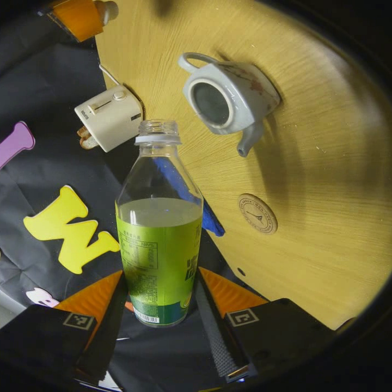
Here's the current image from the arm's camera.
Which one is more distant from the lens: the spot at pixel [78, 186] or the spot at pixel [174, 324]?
spot at pixel [78, 186]
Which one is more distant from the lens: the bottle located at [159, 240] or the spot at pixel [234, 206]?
spot at pixel [234, 206]
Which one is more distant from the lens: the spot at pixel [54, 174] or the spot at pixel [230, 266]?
spot at pixel [230, 266]
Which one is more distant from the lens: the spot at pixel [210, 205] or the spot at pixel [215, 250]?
spot at pixel [215, 250]
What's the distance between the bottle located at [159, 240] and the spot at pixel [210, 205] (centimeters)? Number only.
39.5
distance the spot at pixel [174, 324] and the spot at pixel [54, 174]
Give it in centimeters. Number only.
65.6
